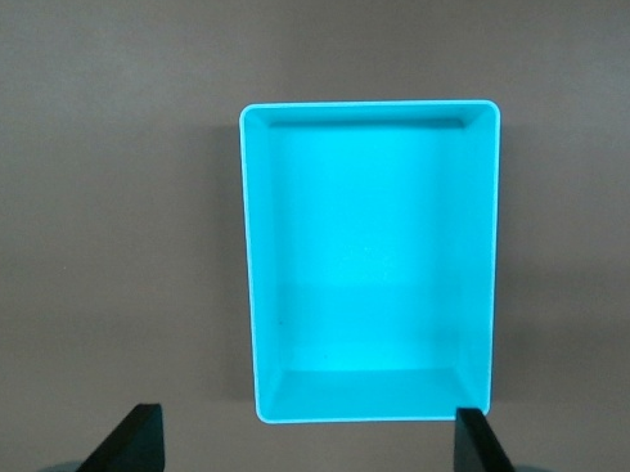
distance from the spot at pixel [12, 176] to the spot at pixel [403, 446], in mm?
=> 564 millimetres
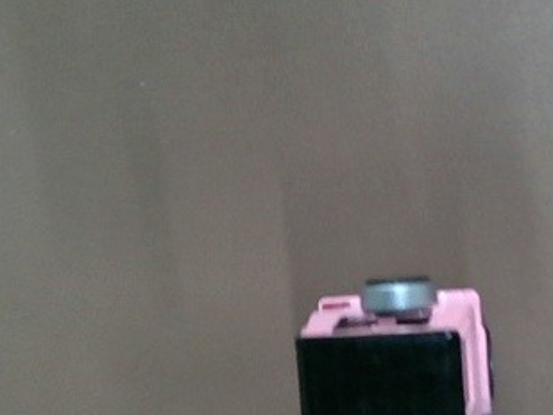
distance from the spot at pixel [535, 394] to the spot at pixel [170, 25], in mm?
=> 158 millimetres
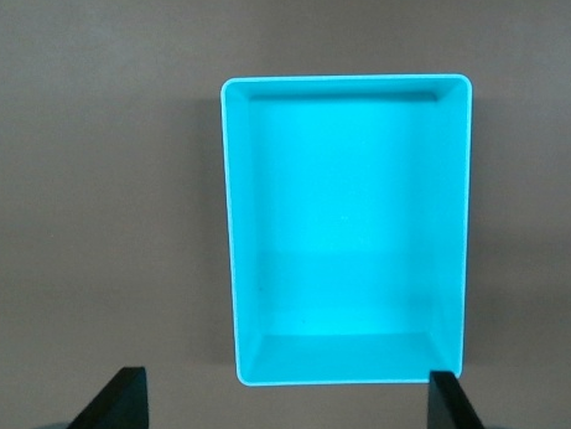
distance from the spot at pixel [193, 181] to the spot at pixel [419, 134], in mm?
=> 271 millimetres
